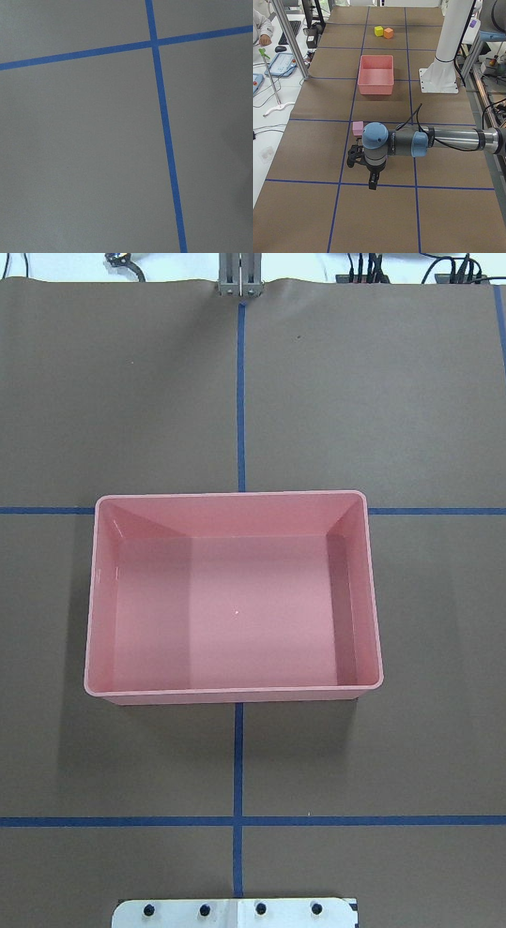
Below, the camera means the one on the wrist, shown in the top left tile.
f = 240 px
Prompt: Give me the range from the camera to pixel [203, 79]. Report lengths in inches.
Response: It's about 14 inches away.

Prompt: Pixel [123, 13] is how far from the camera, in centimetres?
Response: 36 centimetres, roughly.

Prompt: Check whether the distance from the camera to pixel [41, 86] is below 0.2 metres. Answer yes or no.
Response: No

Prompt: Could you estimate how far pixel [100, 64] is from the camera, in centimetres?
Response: About 36 centimetres from the camera.

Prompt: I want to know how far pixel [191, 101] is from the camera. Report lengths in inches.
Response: About 14 inches.

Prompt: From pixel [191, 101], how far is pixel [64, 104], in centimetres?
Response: Around 19 centimetres, point to point.

